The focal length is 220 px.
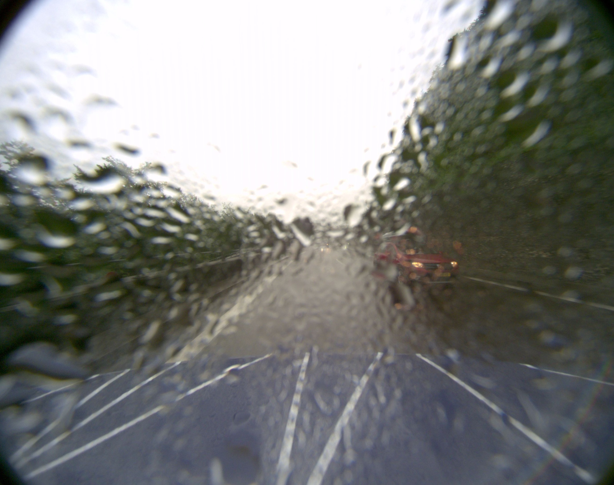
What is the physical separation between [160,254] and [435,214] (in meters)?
30.6

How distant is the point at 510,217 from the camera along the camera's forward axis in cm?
889

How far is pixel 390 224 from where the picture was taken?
2412 centimetres

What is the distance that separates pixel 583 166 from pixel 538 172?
1.42 meters

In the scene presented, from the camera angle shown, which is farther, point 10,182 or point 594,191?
point 10,182

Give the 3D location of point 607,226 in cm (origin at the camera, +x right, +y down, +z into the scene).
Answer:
(809, -50, 582)

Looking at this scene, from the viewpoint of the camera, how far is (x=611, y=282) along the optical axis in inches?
218

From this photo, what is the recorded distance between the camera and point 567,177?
7124 mm

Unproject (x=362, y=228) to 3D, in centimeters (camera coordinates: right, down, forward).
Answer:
(1090, -324, 4317)

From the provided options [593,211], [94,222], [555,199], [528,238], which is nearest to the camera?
[593,211]

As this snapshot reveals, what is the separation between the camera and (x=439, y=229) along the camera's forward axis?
13847 mm

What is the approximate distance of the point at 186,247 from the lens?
26.7 meters

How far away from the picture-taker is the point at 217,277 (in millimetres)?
7720

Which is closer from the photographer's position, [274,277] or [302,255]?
[274,277]

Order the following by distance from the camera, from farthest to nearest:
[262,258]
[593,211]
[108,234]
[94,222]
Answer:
[108,234]
[94,222]
[262,258]
[593,211]

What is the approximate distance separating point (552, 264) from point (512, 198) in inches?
132

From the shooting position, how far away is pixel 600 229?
601cm

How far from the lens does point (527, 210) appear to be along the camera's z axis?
8.28 meters

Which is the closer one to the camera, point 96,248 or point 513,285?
point 513,285

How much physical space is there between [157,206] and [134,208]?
4.47 metres

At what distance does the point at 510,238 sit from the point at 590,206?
246 cm

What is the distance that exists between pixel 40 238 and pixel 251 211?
5724cm

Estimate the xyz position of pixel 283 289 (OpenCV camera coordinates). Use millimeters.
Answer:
(-893, 1617, 7837)
